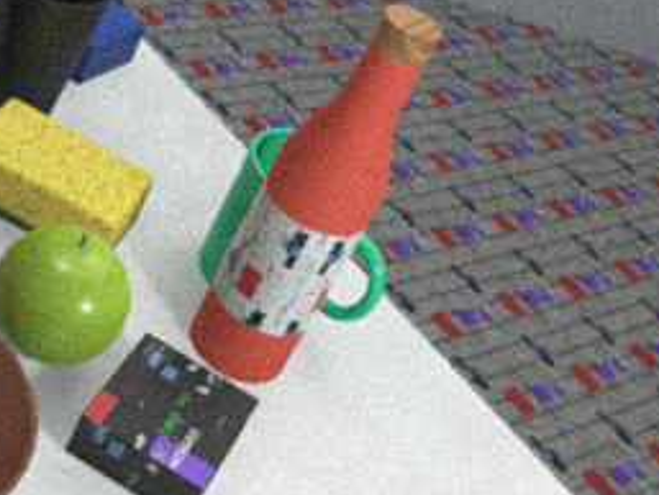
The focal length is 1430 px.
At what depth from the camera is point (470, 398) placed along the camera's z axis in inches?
35.57

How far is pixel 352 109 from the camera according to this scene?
734mm

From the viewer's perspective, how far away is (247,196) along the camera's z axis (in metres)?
0.844

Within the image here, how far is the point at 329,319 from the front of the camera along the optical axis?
90.4cm

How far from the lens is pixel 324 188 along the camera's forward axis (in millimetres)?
745

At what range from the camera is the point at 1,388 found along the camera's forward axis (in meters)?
0.712

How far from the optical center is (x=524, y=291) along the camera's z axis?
2.836 meters

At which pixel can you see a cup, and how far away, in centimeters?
[42, 26], 86.9 centimeters

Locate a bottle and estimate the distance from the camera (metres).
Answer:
(311, 209), 0.751 metres

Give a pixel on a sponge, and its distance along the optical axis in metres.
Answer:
(47, 175), 0.830 metres
